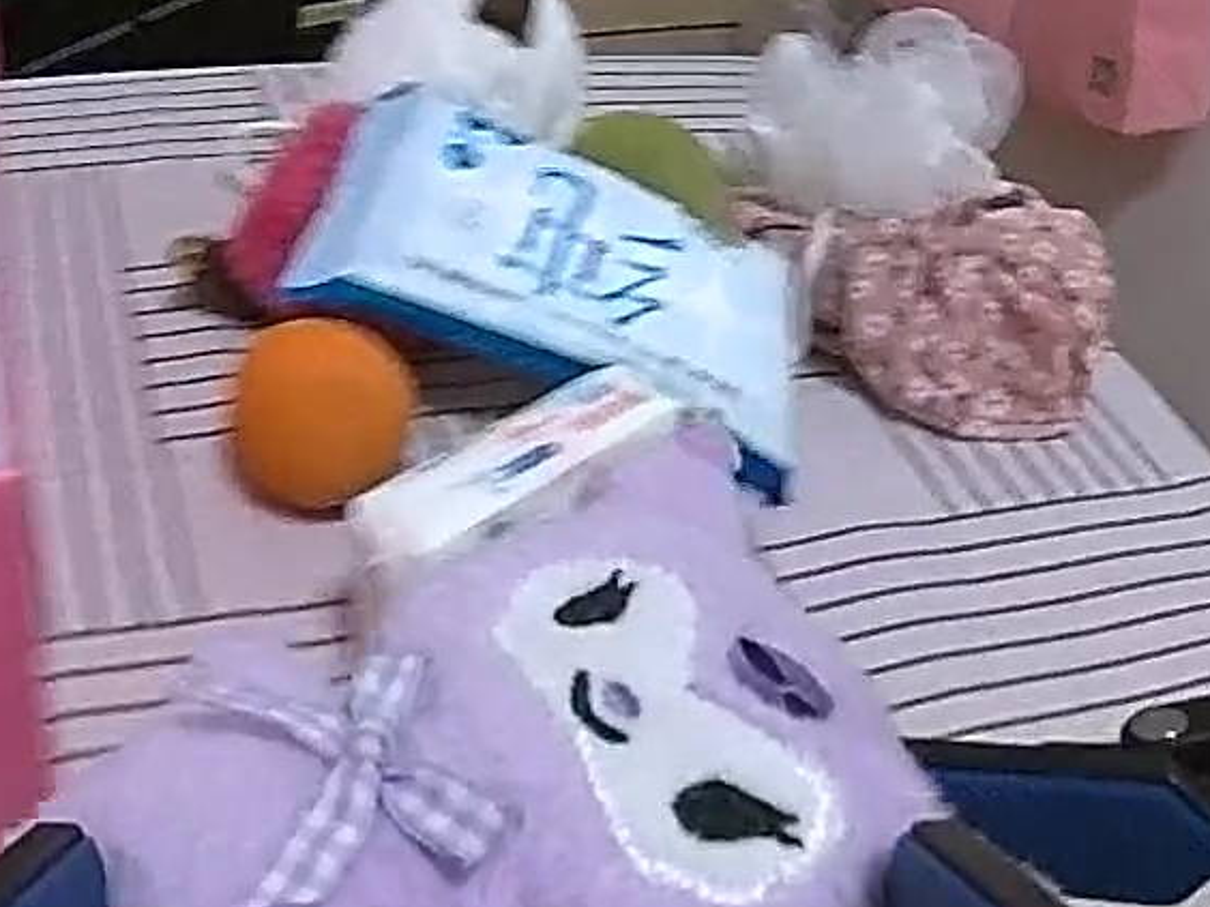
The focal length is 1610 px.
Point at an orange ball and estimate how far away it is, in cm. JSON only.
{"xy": [325, 417], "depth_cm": 34.2}
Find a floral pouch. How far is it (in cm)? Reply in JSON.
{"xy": [964, 305], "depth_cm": 40.2}
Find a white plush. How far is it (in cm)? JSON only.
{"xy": [470, 37], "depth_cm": 42.0}
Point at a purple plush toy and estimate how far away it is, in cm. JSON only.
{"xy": [535, 852], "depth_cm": 15.2}
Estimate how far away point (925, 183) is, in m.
0.421
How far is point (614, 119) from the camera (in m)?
0.445
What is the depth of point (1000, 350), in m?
0.410
